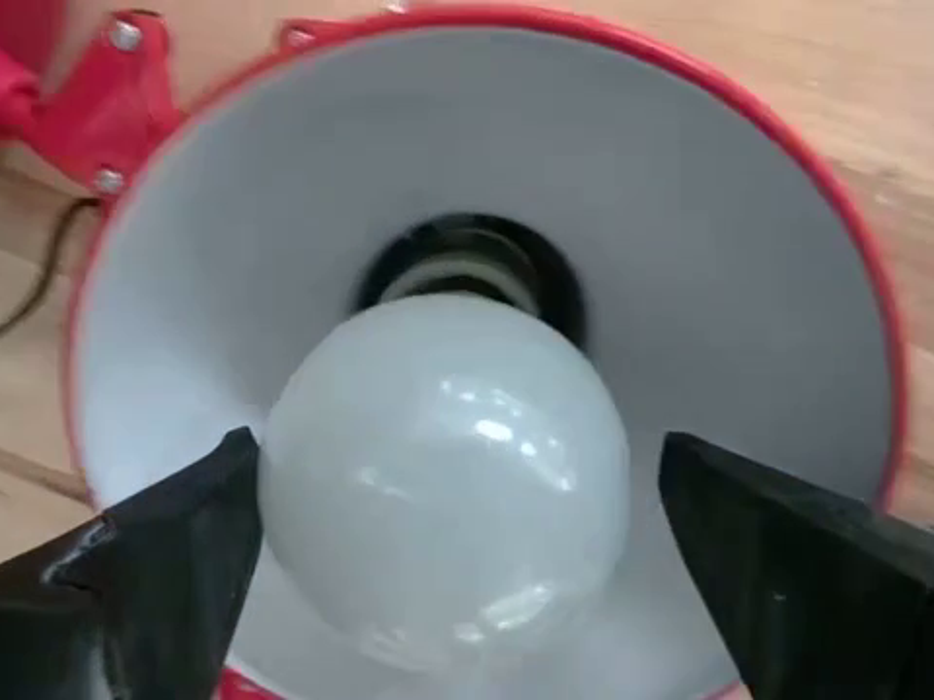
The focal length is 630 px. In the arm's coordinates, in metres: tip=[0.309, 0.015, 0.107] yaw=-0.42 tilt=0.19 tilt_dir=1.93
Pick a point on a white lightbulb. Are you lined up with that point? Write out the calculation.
White lightbulb: at (444, 485)
Spot straight below the gripper: (466, 460)
Gap right in the picture ~ -0.002 m
Gap up in the picture ~ 0.006 m, ignoring height (the point only appears below the landing spot because of the viewpoint)
Picture right, in the arm's axes = (cos(yaw), sin(yaw)) = (cos(-0.42), sin(-0.42)) = (0.913, -0.408)
Picture up, in the arm's axes = (-sin(yaw), cos(yaw)) = (0.408, 0.913)
Move = gap right * picture right + gap up * picture up = -0.002 * (0.913, -0.408) + 0.006 * (0.408, 0.913) = (0.001, 0.006) m
Target = tip + move = (0.309, 0.015) + (0.001, 0.006) = (0.310, 0.021) m
Distance to move = sqrt(0.001**2 + 0.006**2) = 0.006 m
Lined up (within 0.02 m)? 0.006 < 0.02, so yes
